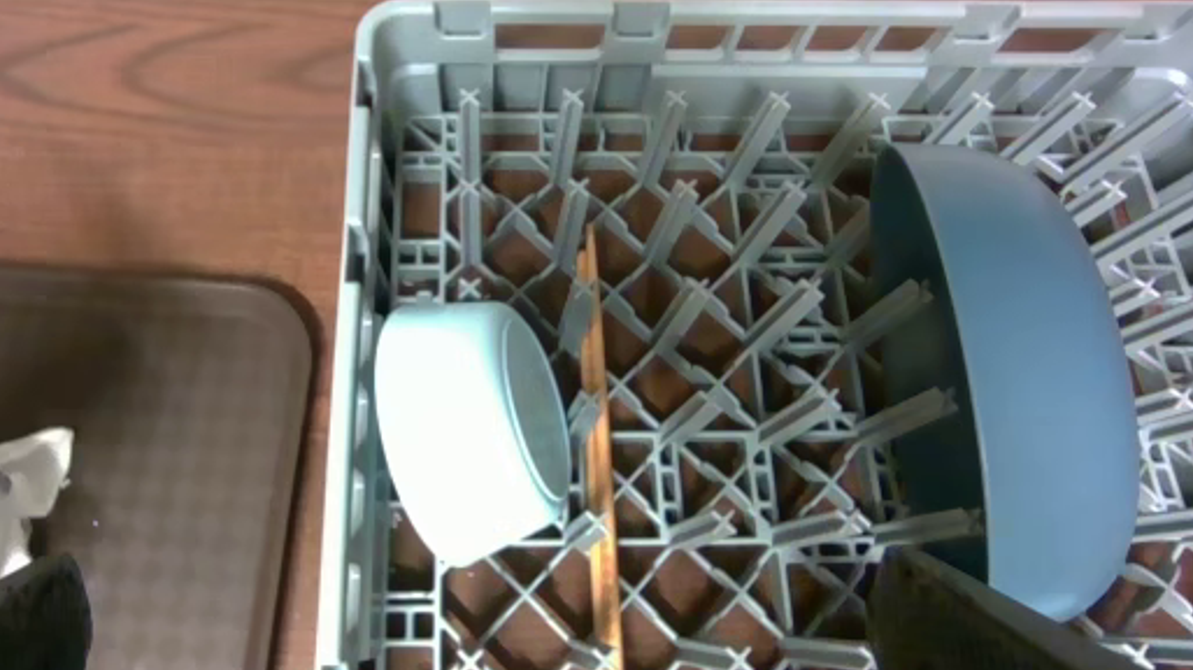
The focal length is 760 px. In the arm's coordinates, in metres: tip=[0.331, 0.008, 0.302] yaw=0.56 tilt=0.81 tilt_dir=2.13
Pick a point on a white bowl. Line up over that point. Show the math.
White bowl: pixel (475, 438)
Going straight down, the gripper lands at: (485, 636)
Offset right in the image ~ -0.004 m
Offset up in the image ~ 0.071 m
Image right, in the arm's axes = (cos(yaw), sin(yaw)) = (cos(0.56), sin(0.56)) = (0.847, 0.531)
Image up, in the arm's axes = (-sin(yaw), cos(yaw)) = (-0.531, 0.847)
Move = offset right * image right + offset up * image up = -0.004 * (0.847, 0.531) + 0.071 * (-0.531, 0.847) = (-0.041, 0.058) m
Target = tip + move = (0.331, 0.008) + (-0.041, 0.058) = (0.290, 0.066) m
Length of the move = sqrt((-0.041)**2 + 0.058**2) = 0.071 m
Lined up before the move (within 0.02 m)? 0.071 >= 0.02, so no
